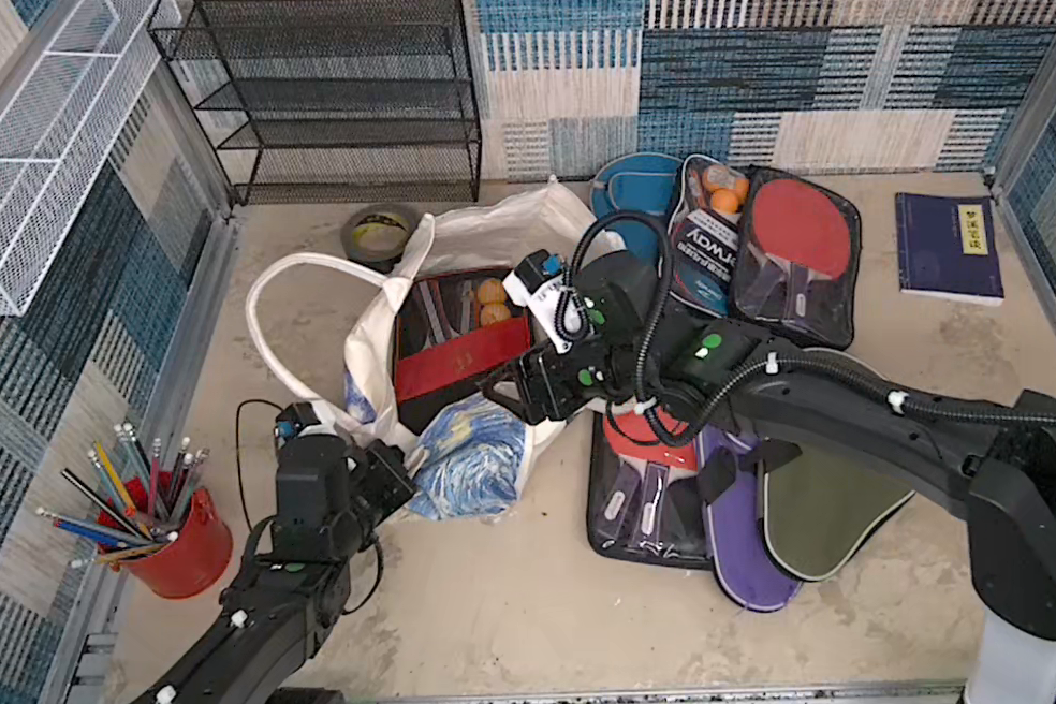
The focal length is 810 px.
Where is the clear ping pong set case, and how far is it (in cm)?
(714, 210), 112.3 cm
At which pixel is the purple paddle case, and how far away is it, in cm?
(748, 575), 83.3 cm
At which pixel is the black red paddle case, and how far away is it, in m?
(453, 328), 1.029 m
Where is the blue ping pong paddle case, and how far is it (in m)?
(636, 194), 1.151 m
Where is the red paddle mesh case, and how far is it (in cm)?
(797, 261), 107.1 cm
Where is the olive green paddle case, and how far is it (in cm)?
(820, 507), 85.5 cm
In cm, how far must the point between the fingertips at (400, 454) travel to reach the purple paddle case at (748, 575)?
39.3
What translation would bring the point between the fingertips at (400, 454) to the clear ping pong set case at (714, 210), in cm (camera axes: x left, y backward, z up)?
-38.3, -22.0, 28.5
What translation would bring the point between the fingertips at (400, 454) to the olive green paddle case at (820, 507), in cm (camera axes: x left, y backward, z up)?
-45.2, 4.8, -4.4
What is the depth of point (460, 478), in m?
0.845
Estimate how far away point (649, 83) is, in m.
1.137
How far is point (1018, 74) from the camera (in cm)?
113.3
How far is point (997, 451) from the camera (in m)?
0.498
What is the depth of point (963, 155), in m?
1.240
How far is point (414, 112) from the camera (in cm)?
116.9
